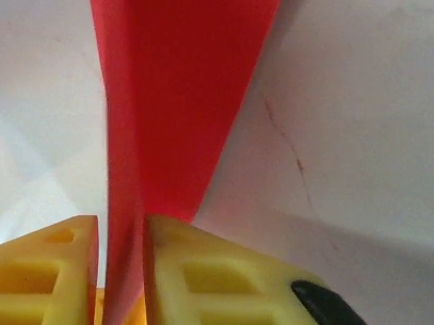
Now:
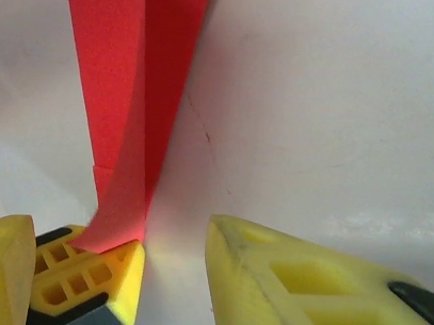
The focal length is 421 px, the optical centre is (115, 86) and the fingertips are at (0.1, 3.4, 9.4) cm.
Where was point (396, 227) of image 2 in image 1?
out of view
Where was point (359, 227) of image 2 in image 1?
out of view
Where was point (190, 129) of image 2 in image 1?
[267, 149]
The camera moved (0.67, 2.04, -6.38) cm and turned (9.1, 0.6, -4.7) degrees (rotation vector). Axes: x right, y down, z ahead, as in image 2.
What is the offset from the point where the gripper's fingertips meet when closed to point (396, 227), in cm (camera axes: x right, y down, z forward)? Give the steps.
Match in image 1: out of view, so can't triangulate
Depth ~ 11.7 cm
Right of the camera = (x - centre x) * depth / focal length = (396 - 115) * 11.7 / 421 = 7.8 cm
Down from the camera = (y - centre y) * depth / focal length = (227 - 86) * 11.7 / 421 = 3.9 cm
From the fingertips = (right, down, depth) - fingertips = (7.8, 3.9, 11.7) - (0.1, 3.4, 9.4) = (7.7, 0.5, 2.3) cm
If I closed now, would that point be between the fingertips? no
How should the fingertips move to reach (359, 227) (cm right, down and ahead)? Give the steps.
Match in image 1: out of view, so can't triangulate
Depth ~ 12.6 cm
Right of the camera = (x - centre x) * depth / focal length = (359 - 115) * 12.6 / 421 = 7.3 cm
Down from the camera = (y - centre y) * depth / focal length = (227 - 86) * 12.6 / 421 = 4.2 cm
From the fingertips = (right, down, depth) - fingertips = (7.3, 4.2, 12.6) - (0.1, 3.4, 9.4) = (7.2, 0.8, 3.2) cm
If I closed now, would that point be between the fingertips? no
